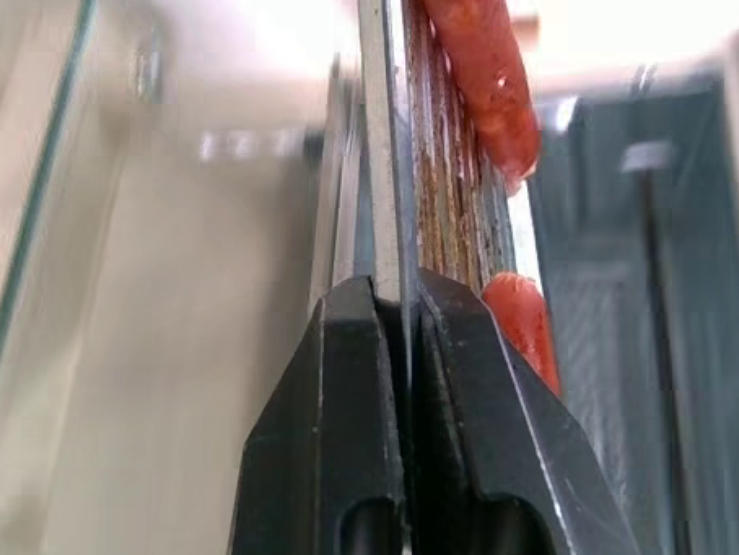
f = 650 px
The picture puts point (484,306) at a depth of three inches.
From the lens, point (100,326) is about eight inches away.
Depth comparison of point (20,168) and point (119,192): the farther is point (119,192).
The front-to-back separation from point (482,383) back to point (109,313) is six inches.
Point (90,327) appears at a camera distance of eight inches.
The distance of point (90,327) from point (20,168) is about two inches.
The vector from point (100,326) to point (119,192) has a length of two inches.
